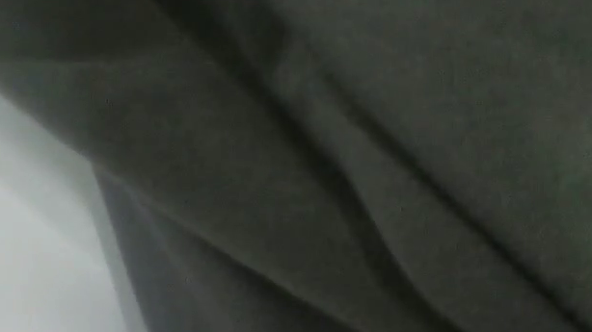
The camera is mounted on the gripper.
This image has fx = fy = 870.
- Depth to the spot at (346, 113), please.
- I'd estimate 152mm.
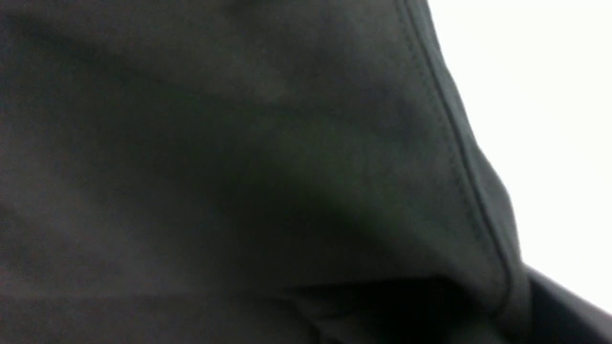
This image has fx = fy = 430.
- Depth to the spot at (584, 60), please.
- I'd estimate 138mm.
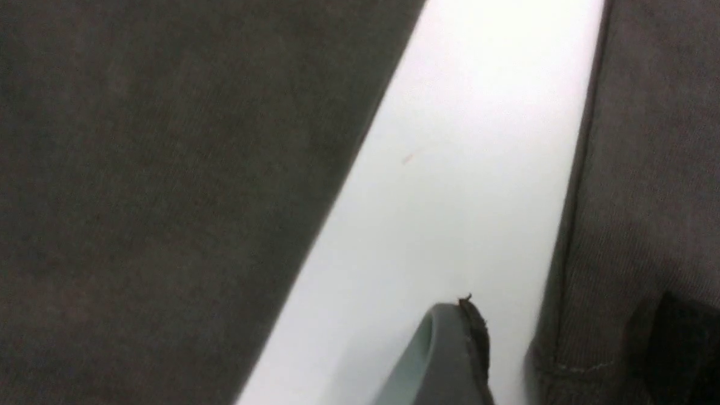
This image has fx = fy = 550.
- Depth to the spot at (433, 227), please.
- I'd estimate 107mm.
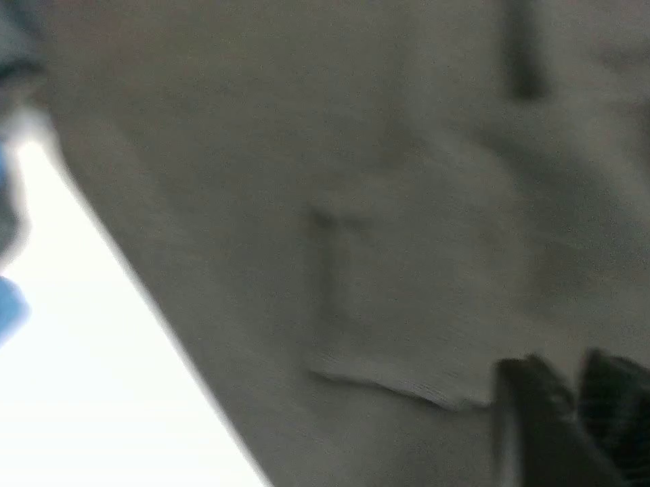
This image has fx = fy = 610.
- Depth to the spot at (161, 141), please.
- I'd estimate 250mm.
